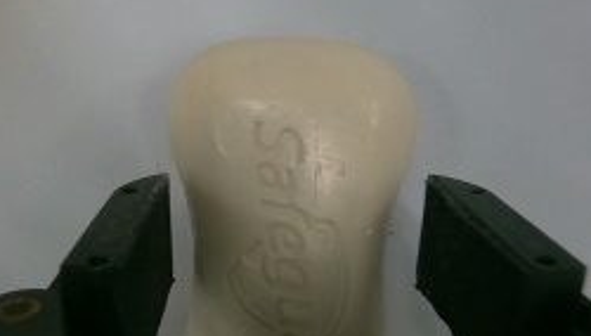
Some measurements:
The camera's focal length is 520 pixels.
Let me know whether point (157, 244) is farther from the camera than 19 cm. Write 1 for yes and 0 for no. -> 0
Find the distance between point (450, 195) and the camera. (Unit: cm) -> 9.1 cm from the camera.
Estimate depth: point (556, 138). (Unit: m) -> It's about 0.134 m away.
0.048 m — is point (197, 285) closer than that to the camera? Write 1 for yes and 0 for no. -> 0
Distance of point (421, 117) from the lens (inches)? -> I'd say 5.1 in.
